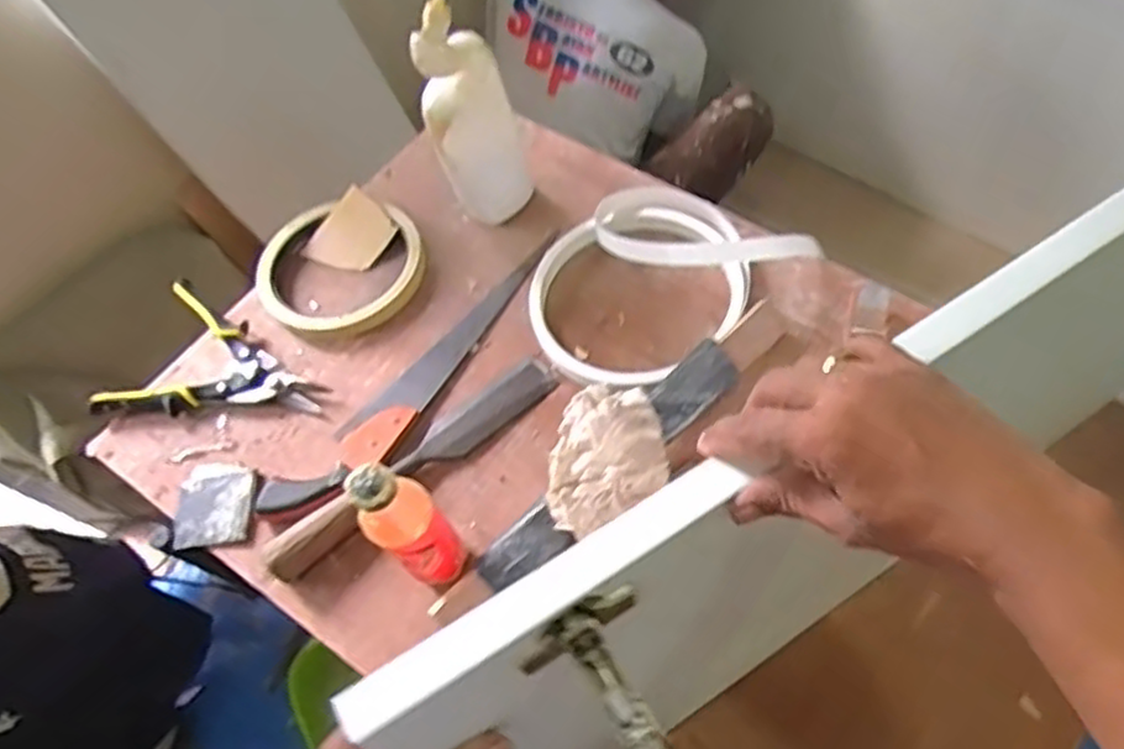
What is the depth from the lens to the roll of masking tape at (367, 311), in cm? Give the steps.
Edges: (255, 270), (426, 270)
Physical size across the line of sight ≈ 19.3 cm
Size in pixels = 426 − 255 = 171 px
Focal length ≈ 800 px
Distance from the camera = focal length × physical size ÷ size in pixels = 800 × 19.3 ÷ 171 = 90.3 cm
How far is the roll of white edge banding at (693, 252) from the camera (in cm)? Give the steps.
Edges: (530, 321), (822, 252)
Physical size across the line of sight ≈ 32.1 cm
Size in pixels = √((822 − 530)² + (321 − 252)²) = 300 px
Distance from the camera = focal length × physical size ÷ size in pixels = 800 × 32.1 ÷ 300 = 85.6 cm
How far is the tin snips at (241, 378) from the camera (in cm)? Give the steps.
Edges: (100, 391), (330, 391)
Physical size across the line of sight ≈ 24.1 cm
Size in pixels = 330 − 100 = 230 px
Distance from the camera = focal length × physical size ÷ size in pixels = 800 × 24.1 ÷ 230 = 83.8 cm
